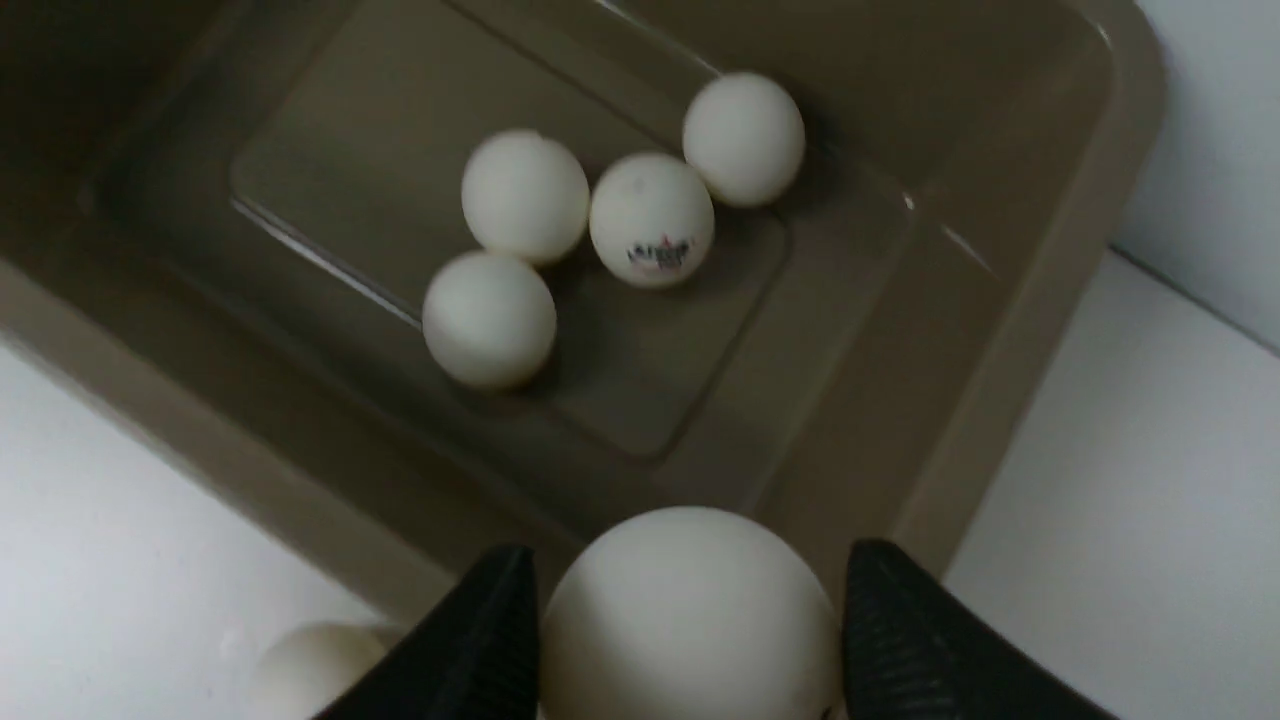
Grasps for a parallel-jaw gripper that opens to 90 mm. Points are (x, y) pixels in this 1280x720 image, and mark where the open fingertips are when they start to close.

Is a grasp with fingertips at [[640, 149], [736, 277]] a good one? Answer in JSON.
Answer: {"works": true}

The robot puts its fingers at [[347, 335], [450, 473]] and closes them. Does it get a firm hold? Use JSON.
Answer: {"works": false, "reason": "misses"}

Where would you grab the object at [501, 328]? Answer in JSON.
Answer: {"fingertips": [[540, 129], [633, 337]]}

